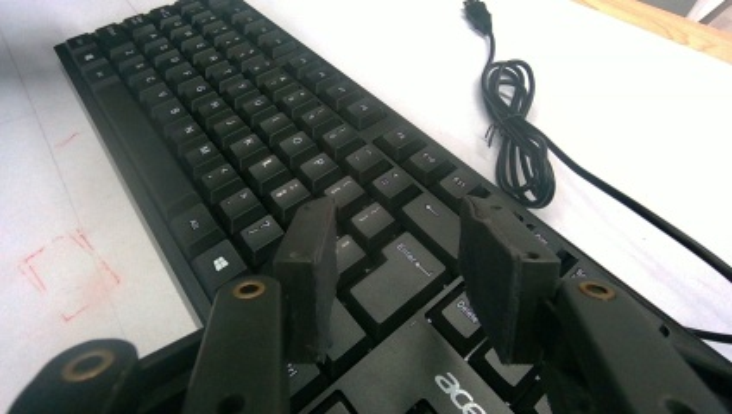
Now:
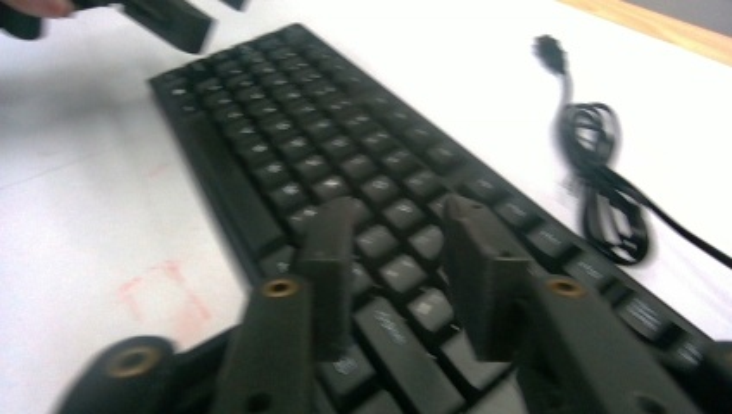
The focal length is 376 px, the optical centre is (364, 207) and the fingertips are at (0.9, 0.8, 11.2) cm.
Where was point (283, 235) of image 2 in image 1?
[195, 194]
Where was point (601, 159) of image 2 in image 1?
[518, 112]
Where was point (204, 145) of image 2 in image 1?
[116, 112]
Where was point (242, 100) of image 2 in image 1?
[160, 65]
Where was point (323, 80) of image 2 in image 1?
[246, 42]
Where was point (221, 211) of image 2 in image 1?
[133, 175]
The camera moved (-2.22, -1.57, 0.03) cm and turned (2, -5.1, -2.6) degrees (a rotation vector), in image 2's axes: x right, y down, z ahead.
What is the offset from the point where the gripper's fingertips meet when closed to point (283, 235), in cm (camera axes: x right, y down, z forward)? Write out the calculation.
Same point in image 1: (195, 194)
Lens distortion: small
Without the rotation = (195, 194) rotated by (-2, 5.1, 2.6) degrees = (234, 201)
Shift in x = 234 - 283 = -49 px
Pixels from centre = 234 - 364 = -130 px
Depth = (focal length × move right - pixels from centre × move ahead) / shift = (376 × (-2.22) - (-130) × 0.03) / (-49) = (-834.72 - (-3.9)) / (-49) = -830.82 / (-49) = 17.0 cm
Right of the camera = (x - centre x) × depth / focal length = (283 - 364) × 17.0 / 376 = -3.7 cm
Down from the camera = (y - centre y) × depth / focal length = (235 - 207) × 17.0 / 376 = 1.3 cm
From the fingertips = (right, down, depth) - fingertips = (-3.7, 1.3, 17.0) - (0.9, 0.8, 11.2) = (-4.6, 0.5, 5.8) cm
Would closing now pinch that exact spot? no
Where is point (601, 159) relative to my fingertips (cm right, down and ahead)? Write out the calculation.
Same point in image 1: (518, 112)
Lens distortion: small
Without the rotation = (518, 112) rotated by (-2, 5.1, 2.6) degrees = (561, 130)
Shift in x = 561 - 601 = -40 px
Pixels from centre = 561 - 364 = 197 px
Depth = (focal length × move right - pixels from centre × move ahead) / shift = (376 × (-2.22) - 197 × 0.03) / (-40) = (-834.72 - 5.91) / (-40) = -840.63 / (-40) = 21.0 cm
Right of the camera ≈ 13.4 cm
Down from the camera ≈ -2.7 cm
From the fingertips = (right, down, depth) - fingertips = (13.4, -2.7, 21.0) - (0.9, 0.8, 11.2) = (12.5, -3.5, 9.8) cm
Would closing now pinch that exact spot? no
